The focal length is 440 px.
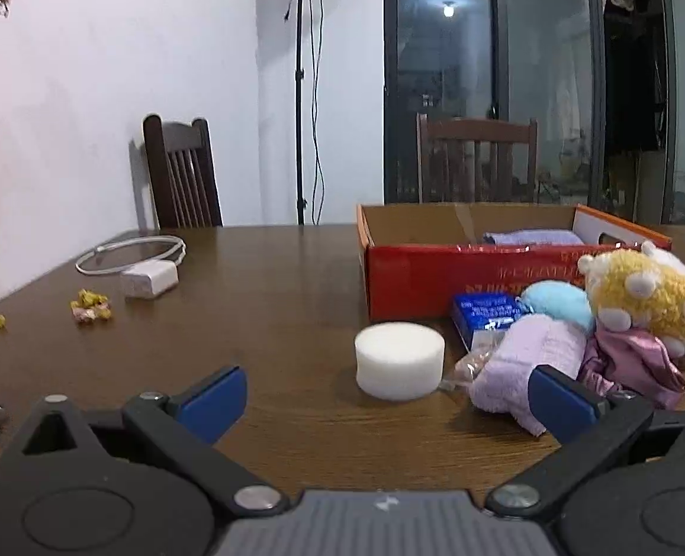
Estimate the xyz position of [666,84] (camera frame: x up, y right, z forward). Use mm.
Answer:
(1145, 1880, 1904)

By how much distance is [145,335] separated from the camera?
14.99 inches

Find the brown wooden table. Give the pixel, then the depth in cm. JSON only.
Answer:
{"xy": [272, 292], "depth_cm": 48.0}

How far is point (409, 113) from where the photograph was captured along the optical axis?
2080 mm

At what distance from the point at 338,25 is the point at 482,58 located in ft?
2.452

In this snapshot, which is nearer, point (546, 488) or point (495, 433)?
point (546, 488)

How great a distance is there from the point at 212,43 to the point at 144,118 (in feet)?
1.874

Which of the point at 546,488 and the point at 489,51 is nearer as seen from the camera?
the point at 546,488

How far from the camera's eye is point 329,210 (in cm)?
210.5

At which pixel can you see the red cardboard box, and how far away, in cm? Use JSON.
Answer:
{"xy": [450, 273], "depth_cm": 37.5}

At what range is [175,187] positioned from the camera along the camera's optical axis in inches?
36.36

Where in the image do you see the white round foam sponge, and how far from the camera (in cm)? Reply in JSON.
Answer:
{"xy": [400, 353], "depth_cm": 27.9}

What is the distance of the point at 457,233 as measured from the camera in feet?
1.932

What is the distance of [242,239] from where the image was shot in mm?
720

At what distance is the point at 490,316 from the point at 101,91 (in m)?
0.788

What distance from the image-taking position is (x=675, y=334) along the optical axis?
23.5 centimetres

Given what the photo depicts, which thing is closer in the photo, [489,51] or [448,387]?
[448,387]

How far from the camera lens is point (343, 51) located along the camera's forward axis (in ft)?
6.124

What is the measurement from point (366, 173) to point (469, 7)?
3.378 feet

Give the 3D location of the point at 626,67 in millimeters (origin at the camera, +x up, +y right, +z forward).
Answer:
(1466, 1933, 2342)
